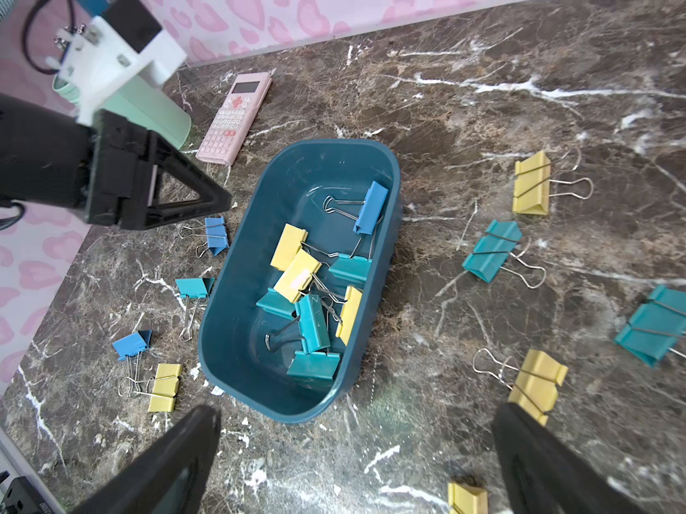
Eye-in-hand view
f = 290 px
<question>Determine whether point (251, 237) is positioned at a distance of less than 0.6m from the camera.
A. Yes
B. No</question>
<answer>A</answer>
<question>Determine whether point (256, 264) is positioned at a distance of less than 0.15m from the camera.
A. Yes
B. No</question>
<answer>B</answer>
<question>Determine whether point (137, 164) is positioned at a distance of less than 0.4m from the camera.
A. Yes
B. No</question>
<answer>A</answer>
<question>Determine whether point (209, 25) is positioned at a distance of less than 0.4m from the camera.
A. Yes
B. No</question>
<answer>B</answer>
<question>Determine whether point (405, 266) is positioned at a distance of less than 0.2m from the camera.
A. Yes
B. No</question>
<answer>B</answer>
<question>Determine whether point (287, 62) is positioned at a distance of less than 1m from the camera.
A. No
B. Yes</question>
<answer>B</answer>
